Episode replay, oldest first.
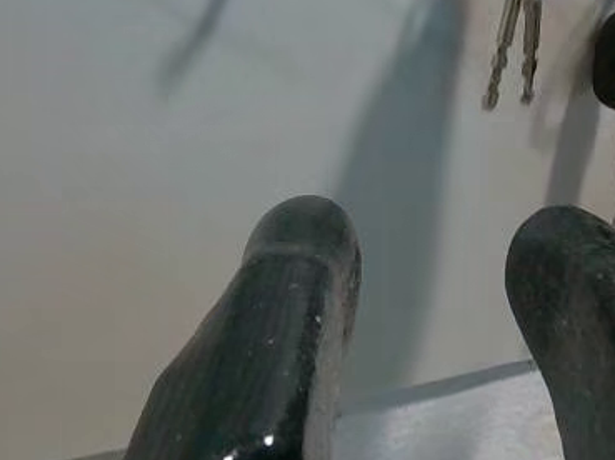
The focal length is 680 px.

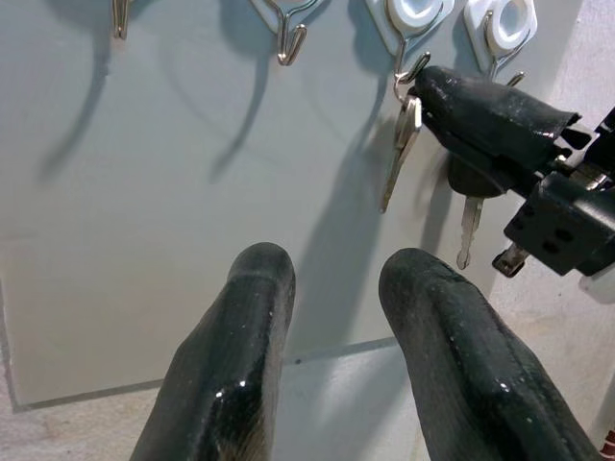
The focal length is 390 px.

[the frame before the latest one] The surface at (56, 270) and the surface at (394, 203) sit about 3.7in from each other.
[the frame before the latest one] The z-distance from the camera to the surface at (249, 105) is 7.2in.
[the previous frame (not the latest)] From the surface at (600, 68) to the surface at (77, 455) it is 7.7in.
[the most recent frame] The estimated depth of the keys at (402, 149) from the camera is 8.3in.
